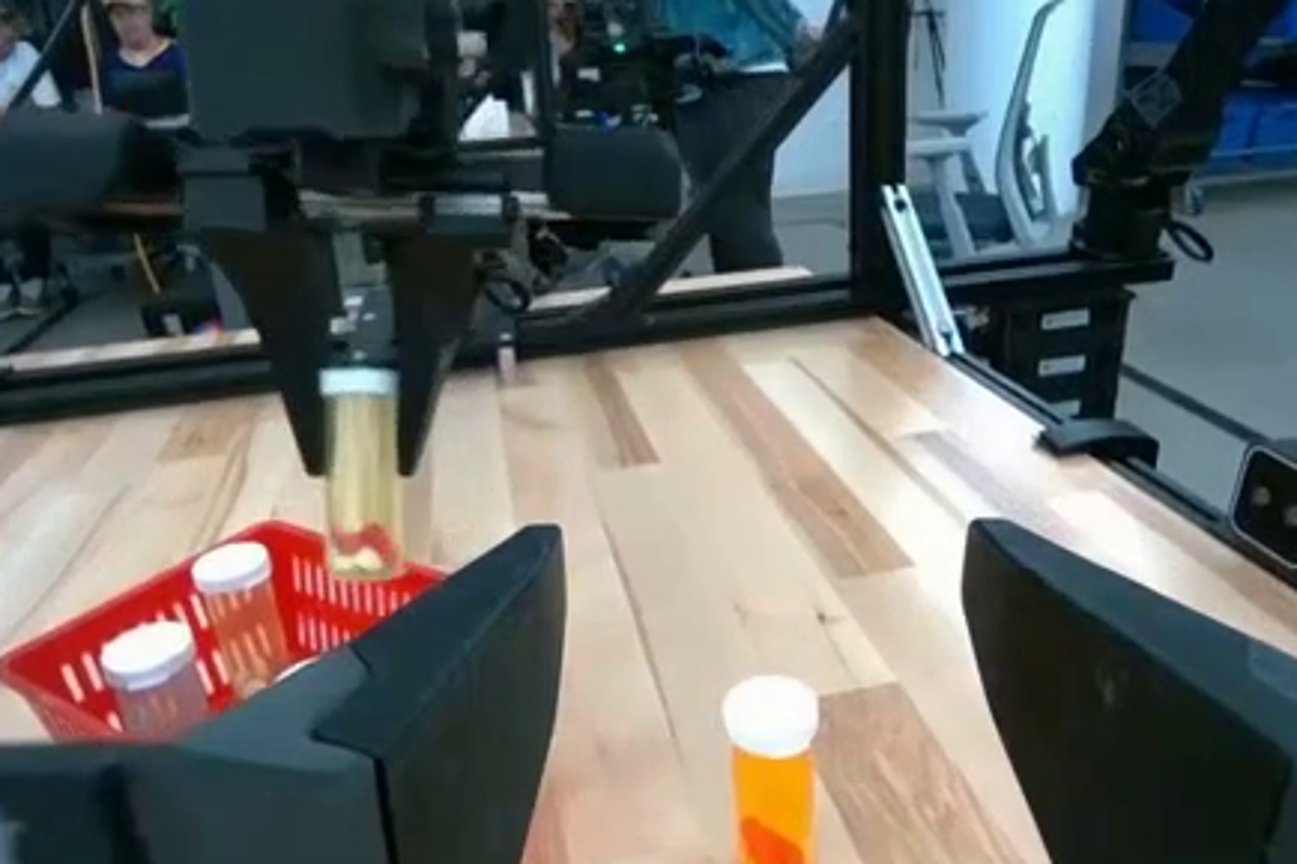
Would the white cap near (775, 701) make it through a 1 centimeter-wide passage? (yes/no)
Answer: no
Which would the camera see as farther away: the basket near (330, 608) or the white cap near (775, 701)?
Answer: basket
